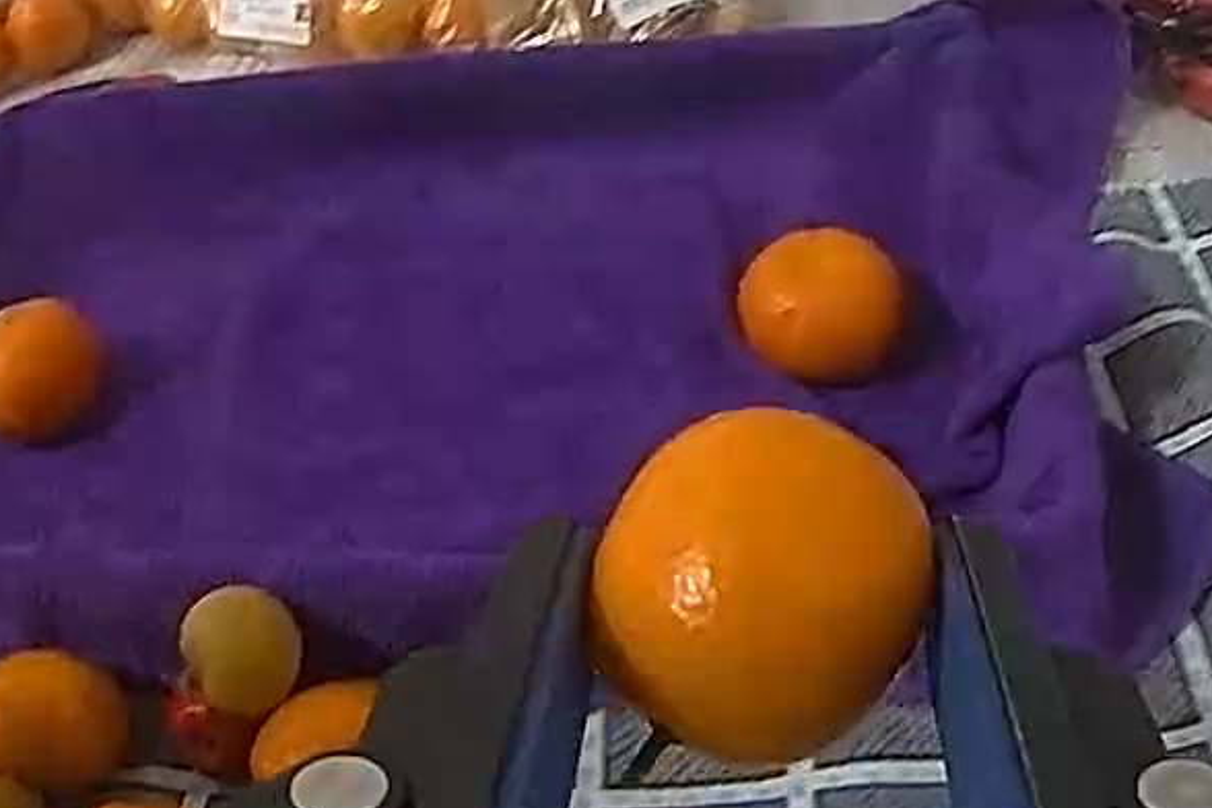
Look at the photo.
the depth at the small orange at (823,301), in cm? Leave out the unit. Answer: 31
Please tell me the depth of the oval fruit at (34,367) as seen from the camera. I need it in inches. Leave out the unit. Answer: 12
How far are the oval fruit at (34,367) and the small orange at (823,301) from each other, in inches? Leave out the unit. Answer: 8
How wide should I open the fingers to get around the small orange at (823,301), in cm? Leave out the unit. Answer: 4
